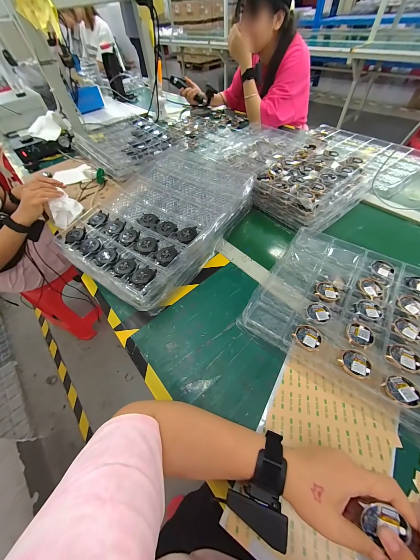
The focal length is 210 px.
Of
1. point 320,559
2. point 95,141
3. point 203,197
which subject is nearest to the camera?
point 320,559

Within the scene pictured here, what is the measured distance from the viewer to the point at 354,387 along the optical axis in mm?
333

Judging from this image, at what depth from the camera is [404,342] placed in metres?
0.35

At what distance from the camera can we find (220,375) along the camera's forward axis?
362 mm

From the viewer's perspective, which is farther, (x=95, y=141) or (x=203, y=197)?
(x=95, y=141)

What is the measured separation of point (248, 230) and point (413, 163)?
594 mm

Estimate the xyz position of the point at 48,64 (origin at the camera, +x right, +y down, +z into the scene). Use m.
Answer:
(-0.600, -0.801, 0.774)

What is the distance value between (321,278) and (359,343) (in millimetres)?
150

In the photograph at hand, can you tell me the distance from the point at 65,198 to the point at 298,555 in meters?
0.86

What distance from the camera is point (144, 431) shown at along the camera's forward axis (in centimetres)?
24.1

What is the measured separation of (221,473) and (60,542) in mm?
178

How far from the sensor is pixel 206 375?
0.36 m

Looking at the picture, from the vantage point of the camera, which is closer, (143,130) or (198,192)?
(198,192)

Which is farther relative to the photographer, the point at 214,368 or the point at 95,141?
the point at 95,141

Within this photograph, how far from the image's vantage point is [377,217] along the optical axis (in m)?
0.58

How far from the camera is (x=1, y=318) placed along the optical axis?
1318 mm

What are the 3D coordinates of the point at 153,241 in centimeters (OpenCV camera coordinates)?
(-12.5, -8.5, 46.0)

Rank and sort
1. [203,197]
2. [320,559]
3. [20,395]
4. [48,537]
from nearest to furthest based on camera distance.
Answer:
[48,537] → [320,559] → [203,197] → [20,395]

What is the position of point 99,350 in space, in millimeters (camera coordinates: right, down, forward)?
(-625, 396, 1172)

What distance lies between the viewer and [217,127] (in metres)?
1.01

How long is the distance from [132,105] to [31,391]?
1.83 m

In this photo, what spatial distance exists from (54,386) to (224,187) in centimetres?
127.6

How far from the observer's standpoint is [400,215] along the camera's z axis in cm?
56.8
